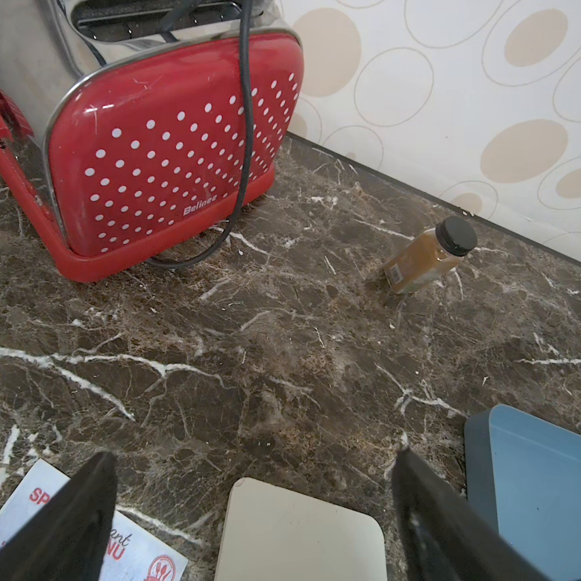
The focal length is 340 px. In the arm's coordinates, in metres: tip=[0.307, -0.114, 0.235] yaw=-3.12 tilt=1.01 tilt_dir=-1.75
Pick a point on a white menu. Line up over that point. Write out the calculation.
White menu: pixel (138, 559)
Spot straight below the gripper: (171, 478)
Error right in the image ≈ -0.019 m
Error up in the image ≈ -0.050 m
Image right, in the arm's axes = (cos(yaw), sin(yaw)) = (cos(-3.12), sin(-3.12)) = (-1.000, -0.022)
Image up, in the arm's axes = (-sin(yaw), cos(yaw)) = (0.022, -1.000)
Move = error right * image right + error up * image up = -0.019 * (-1.000, -0.022) + (-0.050) * (0.022, -1.000) = (0.018, 0.050) m
Goal = tip + move = (0.307, -0.114) + (0.018, 0.050) = (0.325, -0.064) m
Distance to move = sqrt(0.018^2 + 0.050^2) = 0.053 m
Lined up before moving (within 0.02 m)? 0.053 >= 0.02, so no
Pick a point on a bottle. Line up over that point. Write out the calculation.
Bottle: pixel (437, 249)
Spot straight below the gripper: (171, 478)
Error right in the image ≈ 0.258 m
Error up in the image ≈ 0.206 m
Image right, in the arm's axes = (cos(yaw), sin(yaw)) = (cos(-3.12), sin(-3.12)) = (-1.000, -0.022)
Image up, in the arm's axes = (-sin(yaw), cos(yaw)) = (0.022, -1.000)
Move = error right * image right + error up * image up = 0.258 * (-1.000, -0.022) + 0.206 * (0.022, -1.000) = (-0.253, -0.212) m
Goal = tip + move = (0.307, -0.114) + (-0.253, -0.212) = (0.054, -0.326) m
Distance to move = sqrt((-0.253)^2 + (-0.212)^2) = 0.330 m
Lined up before moving (within 0.02 m)? 0.330 >= 0.02, so no
